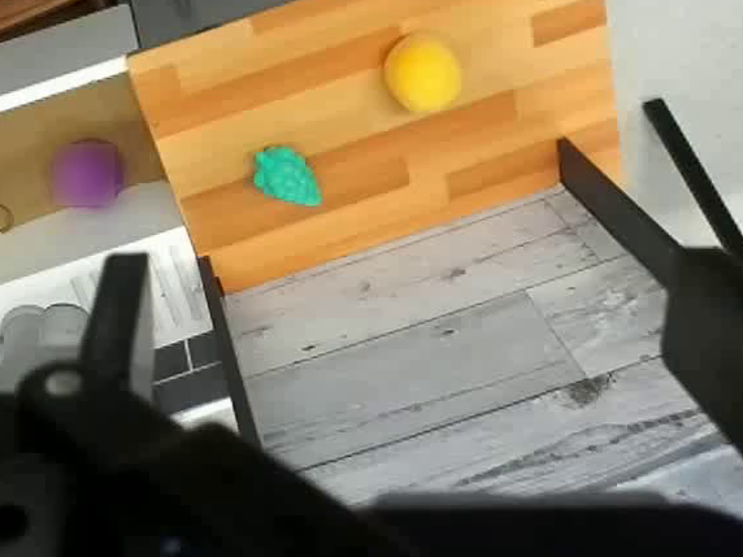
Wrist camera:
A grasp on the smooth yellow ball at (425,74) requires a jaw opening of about 59 millimeters.
